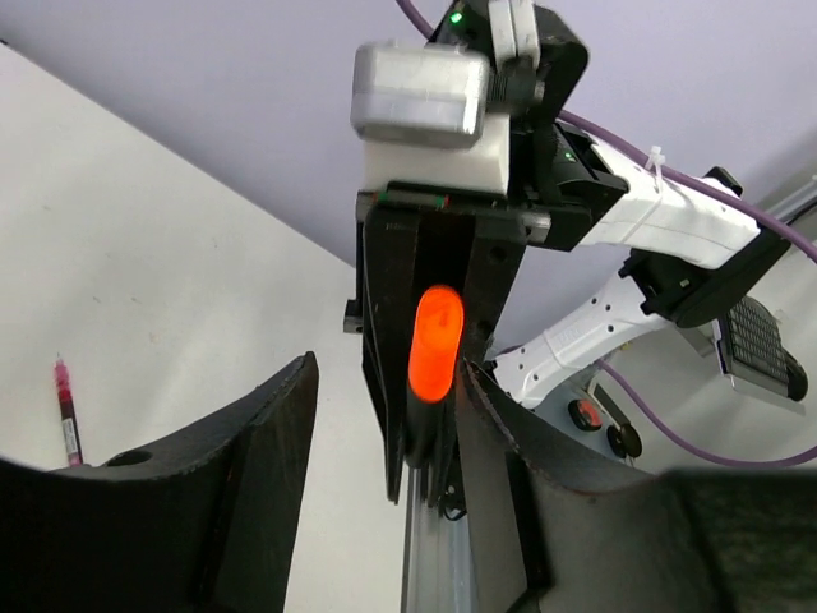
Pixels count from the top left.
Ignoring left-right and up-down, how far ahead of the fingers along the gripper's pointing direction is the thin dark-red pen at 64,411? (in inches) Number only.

4.4

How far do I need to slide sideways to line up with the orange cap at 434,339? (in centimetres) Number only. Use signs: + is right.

1.5

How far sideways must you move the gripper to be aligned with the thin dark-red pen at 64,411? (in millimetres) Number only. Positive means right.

-282

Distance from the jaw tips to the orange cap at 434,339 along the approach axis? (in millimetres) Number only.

14

